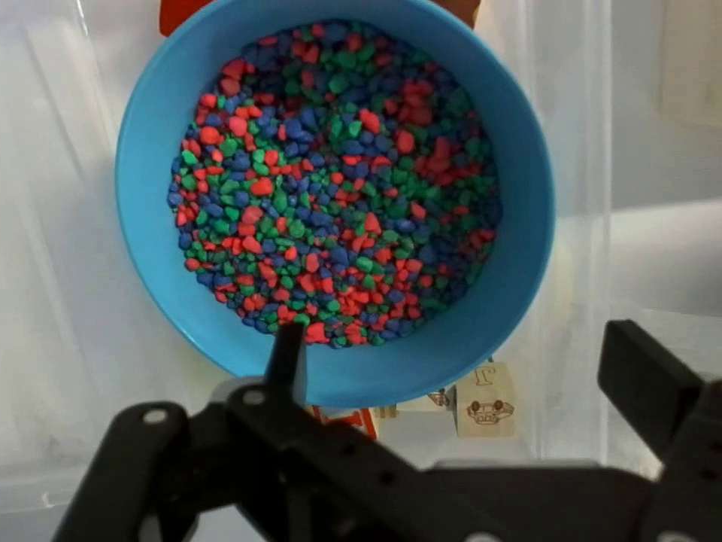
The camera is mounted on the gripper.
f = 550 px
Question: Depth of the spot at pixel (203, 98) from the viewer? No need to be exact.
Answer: 231mm

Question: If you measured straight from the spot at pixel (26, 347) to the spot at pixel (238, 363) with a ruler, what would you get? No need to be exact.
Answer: 164mm

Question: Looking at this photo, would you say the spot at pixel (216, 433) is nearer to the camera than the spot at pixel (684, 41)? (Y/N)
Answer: Y

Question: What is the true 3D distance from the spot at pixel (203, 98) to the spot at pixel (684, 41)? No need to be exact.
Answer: 215mm

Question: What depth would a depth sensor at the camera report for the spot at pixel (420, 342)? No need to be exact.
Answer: 260mm

